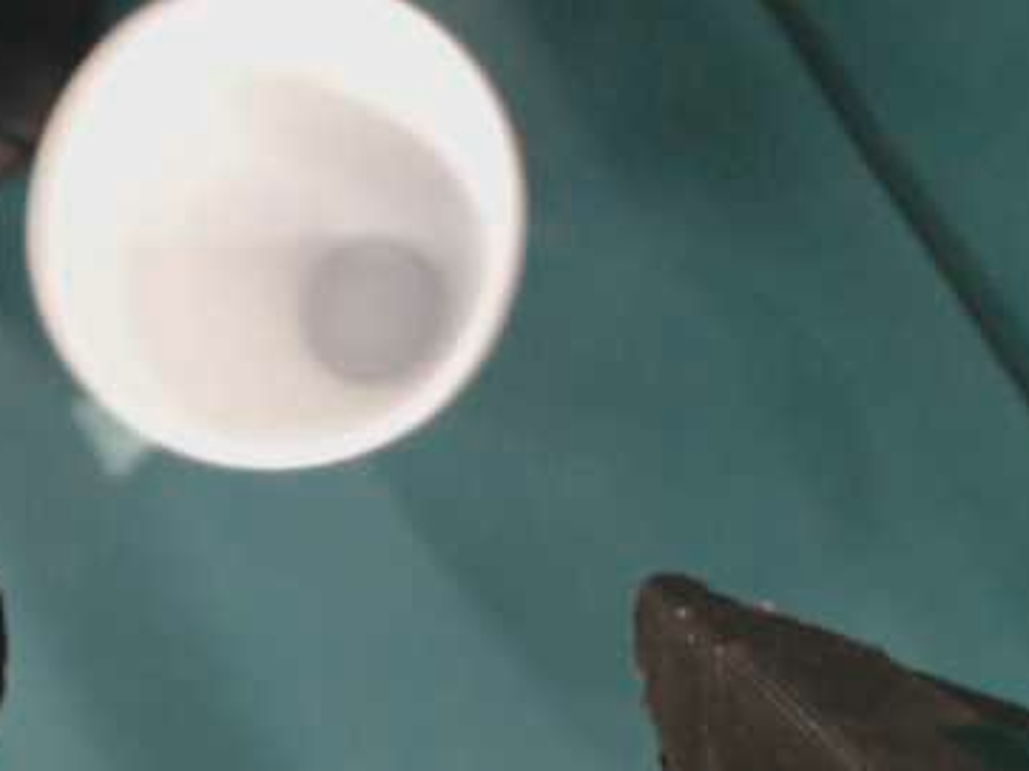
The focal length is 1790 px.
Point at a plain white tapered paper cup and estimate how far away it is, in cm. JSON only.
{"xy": [274, 220], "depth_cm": 33.3}
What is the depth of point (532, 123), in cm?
34.2
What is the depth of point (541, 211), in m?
0.341
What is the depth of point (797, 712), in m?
0.090
